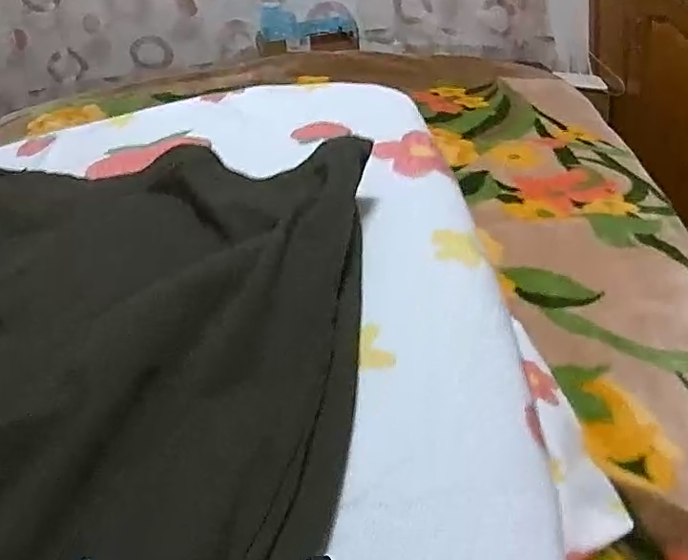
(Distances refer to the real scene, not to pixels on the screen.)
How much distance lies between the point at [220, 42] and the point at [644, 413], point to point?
~1.868 m
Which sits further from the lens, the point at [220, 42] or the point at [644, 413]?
The point at [220, 42]
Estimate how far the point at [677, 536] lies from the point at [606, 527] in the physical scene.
~0.073 m
